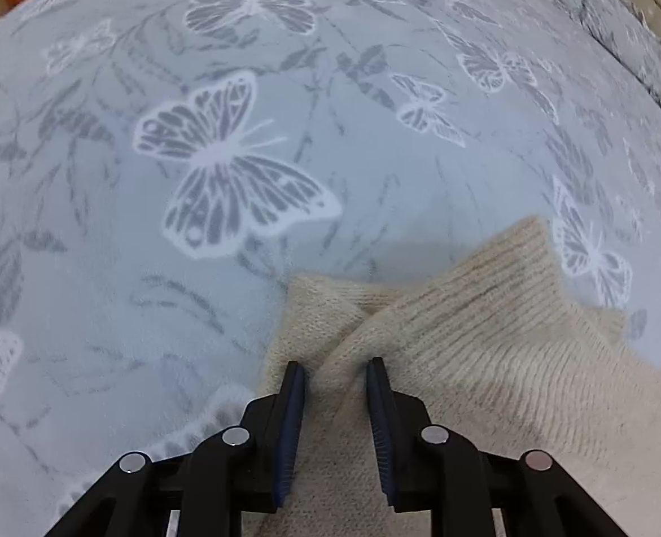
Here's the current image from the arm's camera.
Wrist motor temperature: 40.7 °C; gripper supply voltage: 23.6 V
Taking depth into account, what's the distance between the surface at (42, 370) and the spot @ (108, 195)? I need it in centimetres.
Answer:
Around 8.4 centimetres.
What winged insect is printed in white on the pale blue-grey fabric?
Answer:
A butterfly
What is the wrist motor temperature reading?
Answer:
The wrist motor temperature reads 40.7 °C.
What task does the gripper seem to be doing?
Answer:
Handling or folding a knitted garment
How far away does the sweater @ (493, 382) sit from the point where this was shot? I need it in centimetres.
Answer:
Around 13.2 centimetres.
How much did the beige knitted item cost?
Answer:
Can't tell from the photo
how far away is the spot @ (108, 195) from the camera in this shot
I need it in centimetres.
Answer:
Around 13.6 centimetres.
